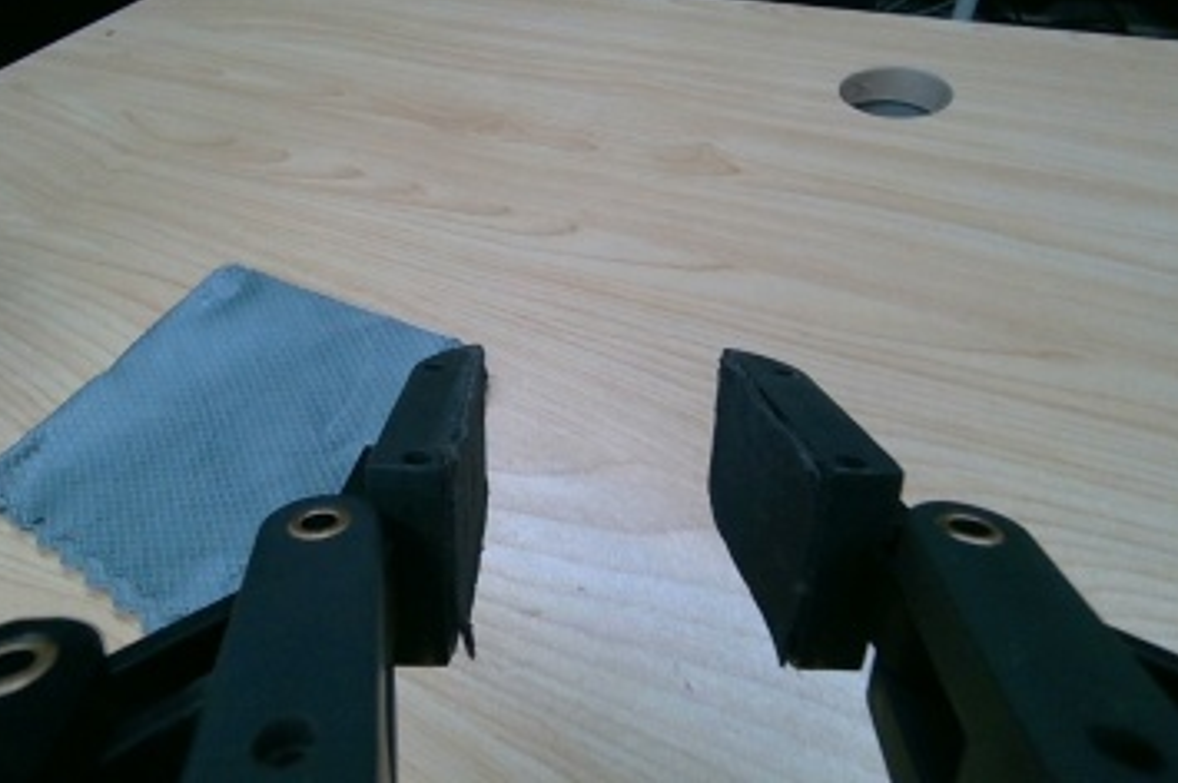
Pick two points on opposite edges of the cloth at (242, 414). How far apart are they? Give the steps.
True span ≈ 12.1 cm
Edges: (67, 561), (365, 312)
Span in the image = √((365 - 67)² + (561 - 312)²) = 388 px
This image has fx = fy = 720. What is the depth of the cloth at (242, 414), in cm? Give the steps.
Depth = focal length · true span / span in the image = 720 · 12.1 / 388 = 22.5 cm
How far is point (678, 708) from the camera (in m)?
0.17
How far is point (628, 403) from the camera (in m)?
0.23
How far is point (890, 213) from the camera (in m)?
0.28
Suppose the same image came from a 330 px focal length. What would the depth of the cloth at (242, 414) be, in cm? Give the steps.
Depth = focal length · true span / span in the image = 330 · 12.1 / 388 = 10.3 cm
